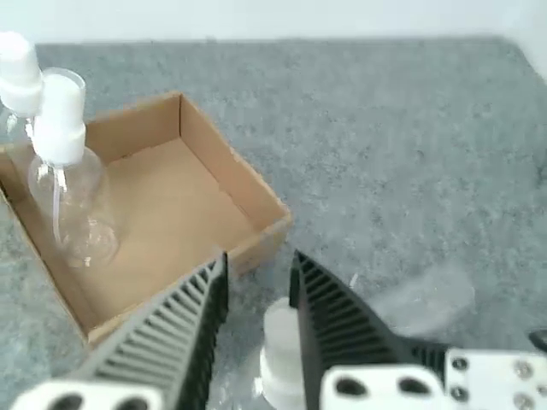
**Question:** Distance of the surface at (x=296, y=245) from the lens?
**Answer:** 38.5 cm

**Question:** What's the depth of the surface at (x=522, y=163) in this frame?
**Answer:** 51.1 cm

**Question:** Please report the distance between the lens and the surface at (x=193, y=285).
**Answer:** 11.2 cm

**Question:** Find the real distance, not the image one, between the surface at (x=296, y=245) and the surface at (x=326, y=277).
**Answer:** 27.0 cm

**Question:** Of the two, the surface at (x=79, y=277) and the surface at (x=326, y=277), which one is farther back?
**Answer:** The surface at (x=79, y=277)

